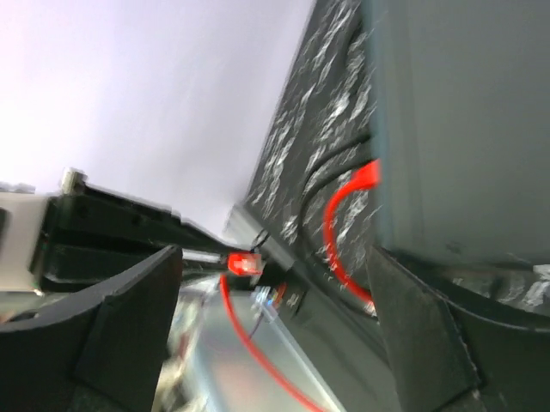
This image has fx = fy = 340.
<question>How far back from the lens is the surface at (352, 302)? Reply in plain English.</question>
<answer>Roughly 55.7 centimetres.</answer>
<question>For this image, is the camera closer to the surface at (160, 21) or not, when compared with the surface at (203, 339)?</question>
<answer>yep</answer>
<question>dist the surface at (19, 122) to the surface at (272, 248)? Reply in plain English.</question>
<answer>I'd say 58.2 centimetres.</answer>
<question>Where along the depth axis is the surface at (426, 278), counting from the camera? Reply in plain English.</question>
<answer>Approximately 10.3 centimetres.</answer>
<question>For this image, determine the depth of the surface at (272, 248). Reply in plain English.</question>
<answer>76.8 centimetres from the camera.</answer>
